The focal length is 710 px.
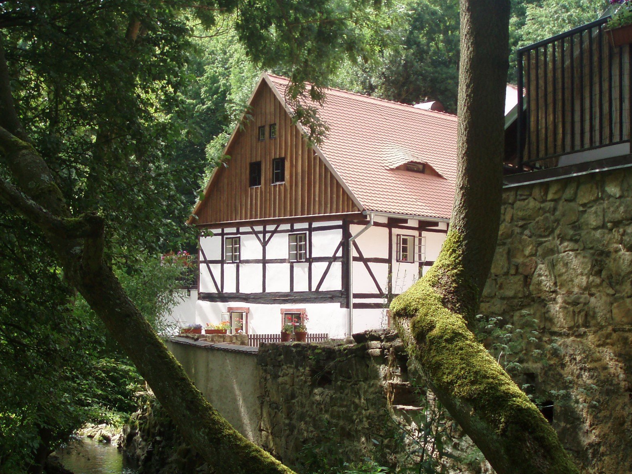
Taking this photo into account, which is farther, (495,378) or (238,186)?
(238,186)

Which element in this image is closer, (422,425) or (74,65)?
(422,425)

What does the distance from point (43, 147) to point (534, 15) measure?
21927mm

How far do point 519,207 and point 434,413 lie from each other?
150 cm

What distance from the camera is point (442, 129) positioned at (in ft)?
67.6

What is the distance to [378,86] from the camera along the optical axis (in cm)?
2822

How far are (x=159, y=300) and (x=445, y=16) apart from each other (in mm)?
16984

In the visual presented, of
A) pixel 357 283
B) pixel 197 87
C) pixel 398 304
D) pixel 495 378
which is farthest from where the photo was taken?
pixel 197 87

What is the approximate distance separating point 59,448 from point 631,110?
9.96 meters

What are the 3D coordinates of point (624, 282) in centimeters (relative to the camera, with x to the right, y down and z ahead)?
(174, 26, 401)

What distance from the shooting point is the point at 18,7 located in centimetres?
627

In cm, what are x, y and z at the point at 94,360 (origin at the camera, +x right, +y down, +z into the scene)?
(-265, 148, 842)

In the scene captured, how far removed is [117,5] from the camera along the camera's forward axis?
20.7ft

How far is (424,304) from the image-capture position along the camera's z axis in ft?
11.4

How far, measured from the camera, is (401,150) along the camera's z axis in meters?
18.0

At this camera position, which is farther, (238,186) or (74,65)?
(238,186)

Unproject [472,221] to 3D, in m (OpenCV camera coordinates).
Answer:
(0.82, -0.08, 3.76)

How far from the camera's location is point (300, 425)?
7.03 meters

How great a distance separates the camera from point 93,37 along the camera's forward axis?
6392 mm

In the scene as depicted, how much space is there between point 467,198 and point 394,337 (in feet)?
6.75

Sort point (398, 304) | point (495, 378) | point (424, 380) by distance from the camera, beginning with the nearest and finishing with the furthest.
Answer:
point (495, 378) < point (398, 304) < point (424, 380)

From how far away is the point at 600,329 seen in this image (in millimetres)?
4097

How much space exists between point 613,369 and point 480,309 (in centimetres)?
105
